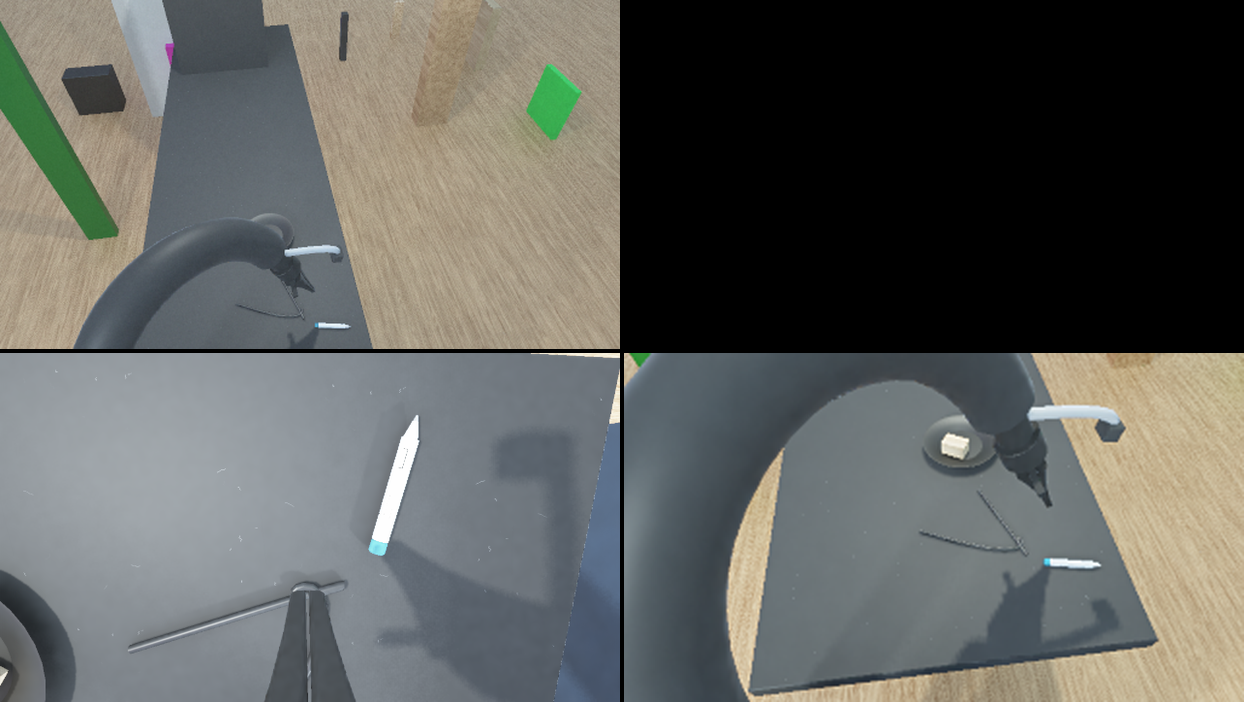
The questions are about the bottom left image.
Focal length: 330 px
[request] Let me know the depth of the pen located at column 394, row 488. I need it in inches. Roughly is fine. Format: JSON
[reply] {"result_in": 8}
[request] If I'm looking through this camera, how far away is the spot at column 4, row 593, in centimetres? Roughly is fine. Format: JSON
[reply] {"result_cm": 22}
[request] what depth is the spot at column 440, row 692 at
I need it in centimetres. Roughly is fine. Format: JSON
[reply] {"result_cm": 24}
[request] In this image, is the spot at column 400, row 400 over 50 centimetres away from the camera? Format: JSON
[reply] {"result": false}
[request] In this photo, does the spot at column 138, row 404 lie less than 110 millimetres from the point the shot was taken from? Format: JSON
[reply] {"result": false}
